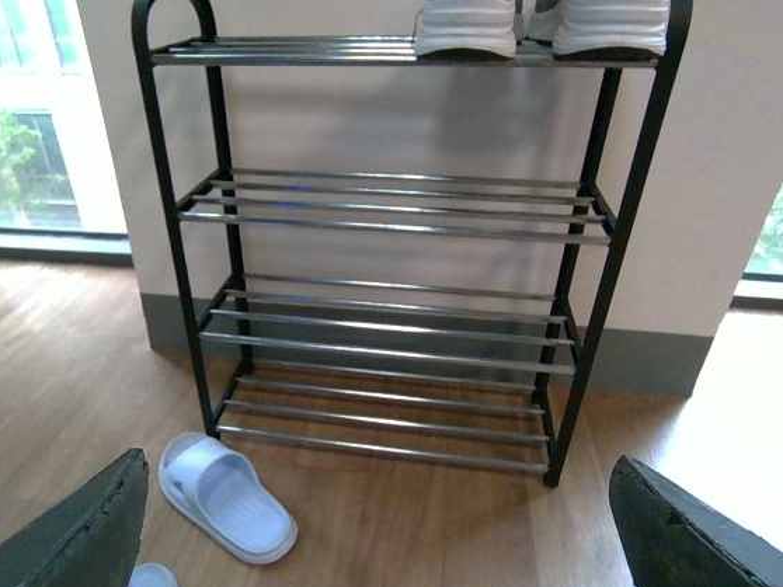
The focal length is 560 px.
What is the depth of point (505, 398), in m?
0.94
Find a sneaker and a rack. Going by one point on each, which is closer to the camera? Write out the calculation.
Sneaker: pixel (476, 28), depth ≈ 46.4 cm
Rack: pixel (376, 386), depth ≈ 97.0 cm
Depths: 46.4 < 97.0
Answer: sneaker
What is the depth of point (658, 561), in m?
0.09
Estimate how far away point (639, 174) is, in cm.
49.5
